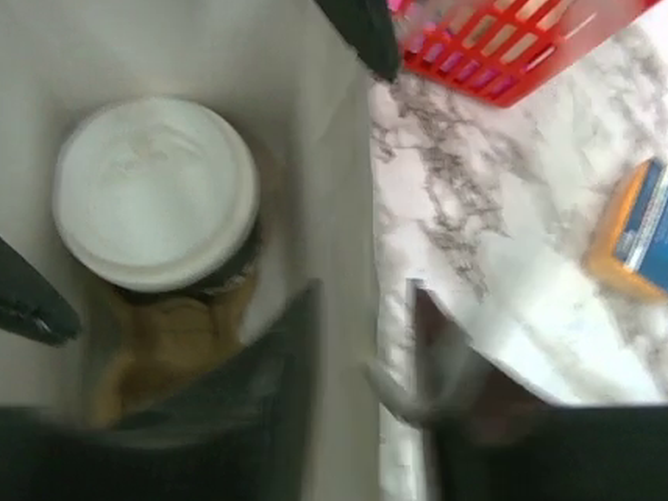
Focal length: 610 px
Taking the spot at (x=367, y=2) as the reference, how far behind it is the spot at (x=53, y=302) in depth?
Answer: Looks like 2.2 cm.
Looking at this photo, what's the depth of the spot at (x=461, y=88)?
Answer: Looks like 46.2 cm.
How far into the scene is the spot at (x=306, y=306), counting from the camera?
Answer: That's 13.5 cm.
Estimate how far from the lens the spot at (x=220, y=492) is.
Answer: Depth: 6.4 cm.
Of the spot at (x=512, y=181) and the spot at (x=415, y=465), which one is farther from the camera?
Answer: The farther one is the spot at (x=512, y=181).
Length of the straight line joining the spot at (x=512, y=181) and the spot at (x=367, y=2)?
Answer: Estimated: 37.5 cm.
